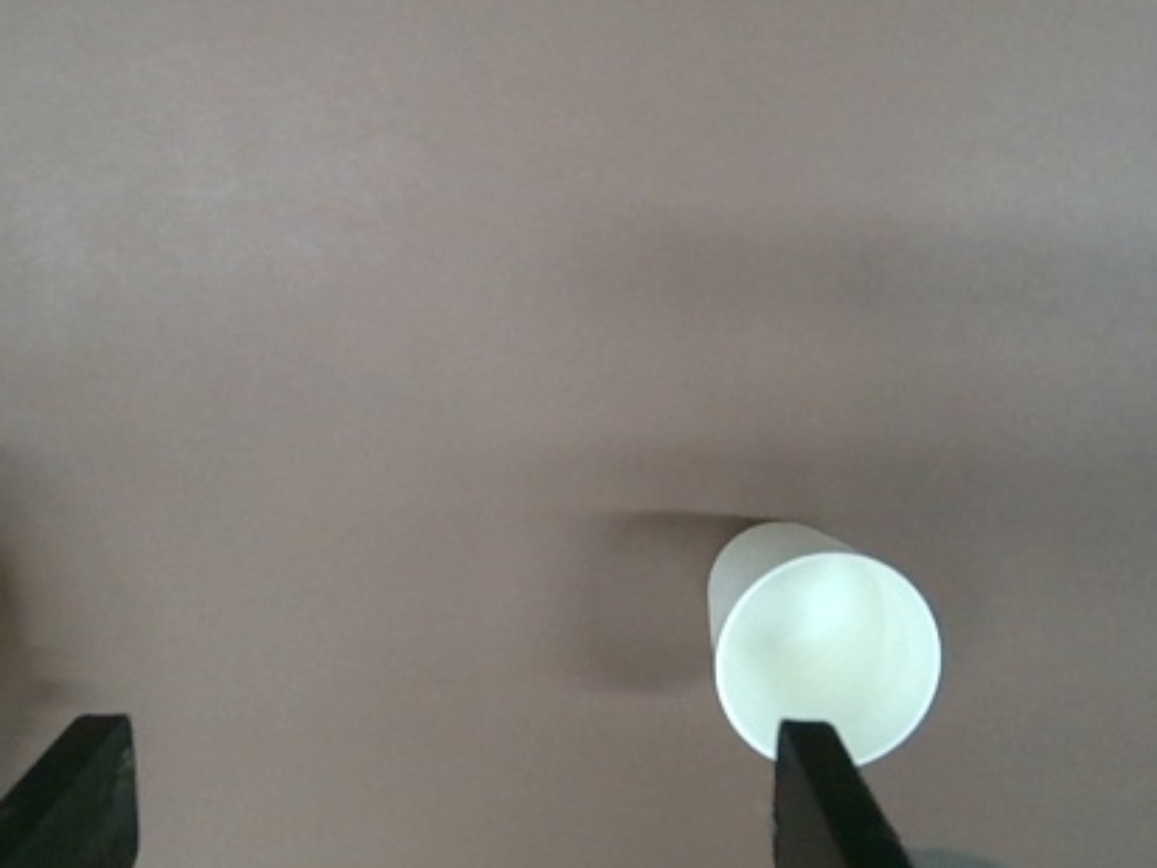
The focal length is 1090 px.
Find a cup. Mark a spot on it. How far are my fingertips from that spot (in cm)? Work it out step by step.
Where the fingertips would meet: pixel (454, 777), depth ≈ 16.4 cm
Cup: pixel (824, 633), depth ≈ 42.4 cm
Ahead = object depth - fingertip depth = 42.4 - 16.4 = 26.0 cm
Right of the fingertips ≈ 12.8 cm
Down from the fingertips ≈ 4.2 cm
Straight-line distance = sqrt(ahead^2 + right^2 + down^2) = sqrt(26.0^2 + 12.8^2 + 4.2^2) = 29.3 cm
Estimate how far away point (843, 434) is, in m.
0.443
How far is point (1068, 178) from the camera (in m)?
0.429
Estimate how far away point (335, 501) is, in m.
0.451
